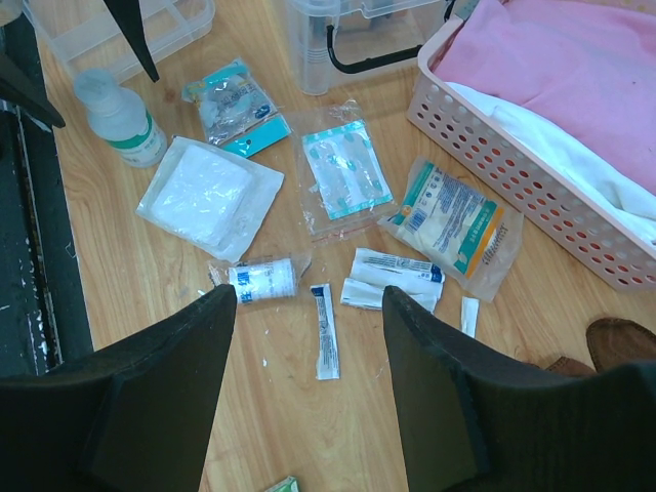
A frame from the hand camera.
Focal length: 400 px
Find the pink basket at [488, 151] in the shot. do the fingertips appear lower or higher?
In the shot, the fingertips appear lower than the pink basket at [488, 151].
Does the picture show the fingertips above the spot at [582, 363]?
Yes.
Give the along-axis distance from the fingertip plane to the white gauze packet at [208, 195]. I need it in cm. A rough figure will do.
19 centimeters along the approach axis.
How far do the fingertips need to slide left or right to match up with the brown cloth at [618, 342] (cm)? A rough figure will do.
Best guess: 27 centimeters to the right.
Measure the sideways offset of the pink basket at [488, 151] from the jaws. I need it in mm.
148 millimeters to the right.
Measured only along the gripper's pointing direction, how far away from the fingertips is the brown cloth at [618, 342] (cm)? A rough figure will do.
About 8 centimeters along the axis.
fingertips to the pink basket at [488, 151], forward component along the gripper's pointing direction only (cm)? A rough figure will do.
Looks like 20 centimeters.
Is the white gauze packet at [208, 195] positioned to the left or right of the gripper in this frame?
Should be left.
